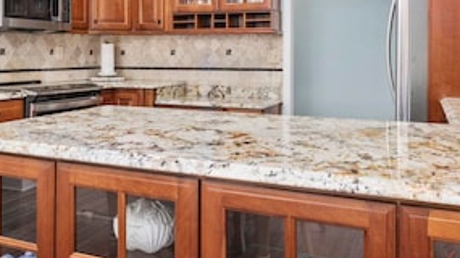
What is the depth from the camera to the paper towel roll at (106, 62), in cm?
490.2
